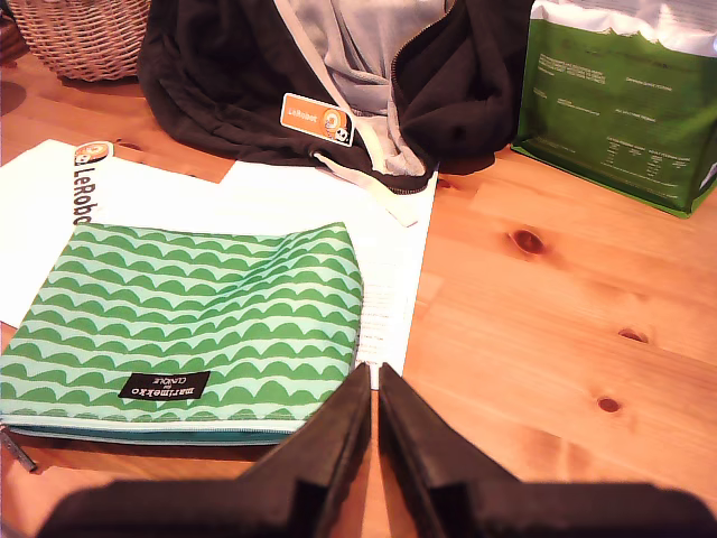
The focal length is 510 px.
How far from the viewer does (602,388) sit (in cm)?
31.9

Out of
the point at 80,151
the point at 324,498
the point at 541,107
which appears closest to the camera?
the point at 324,498

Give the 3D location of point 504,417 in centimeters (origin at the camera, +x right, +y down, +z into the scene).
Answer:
(8.4, 8.8, 30.7)

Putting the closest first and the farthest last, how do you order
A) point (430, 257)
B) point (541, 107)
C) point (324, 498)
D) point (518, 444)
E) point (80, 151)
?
1. point (324, 498)
2. point (518, 444)
3. point (430, 257)
4. point (541, 107)
5. point (80, 151)

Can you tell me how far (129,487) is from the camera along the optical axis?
5.7cm

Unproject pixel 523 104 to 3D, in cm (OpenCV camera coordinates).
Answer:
(15.2, -16.1, 49.0)

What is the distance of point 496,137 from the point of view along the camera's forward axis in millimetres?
492

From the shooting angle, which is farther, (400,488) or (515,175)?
(515,175)

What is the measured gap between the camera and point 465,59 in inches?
19.17

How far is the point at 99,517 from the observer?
0.174 feet

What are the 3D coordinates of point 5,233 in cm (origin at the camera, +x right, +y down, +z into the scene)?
(-32.2, -3.4, 45.4)

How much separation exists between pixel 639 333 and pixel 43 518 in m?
0.381

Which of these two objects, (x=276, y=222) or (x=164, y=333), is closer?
(x=164, y=333)

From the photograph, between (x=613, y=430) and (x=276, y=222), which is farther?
(x=276, y=222)

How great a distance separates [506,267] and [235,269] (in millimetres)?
208

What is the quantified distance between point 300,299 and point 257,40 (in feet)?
1.268

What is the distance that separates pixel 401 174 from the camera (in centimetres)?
47.8

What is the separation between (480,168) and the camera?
0.501 metres

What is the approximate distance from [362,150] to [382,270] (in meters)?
0.170

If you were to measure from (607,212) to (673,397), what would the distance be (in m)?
0.185

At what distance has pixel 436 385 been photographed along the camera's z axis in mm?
325

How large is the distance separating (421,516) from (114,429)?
252 mm

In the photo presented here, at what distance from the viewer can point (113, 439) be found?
287mm
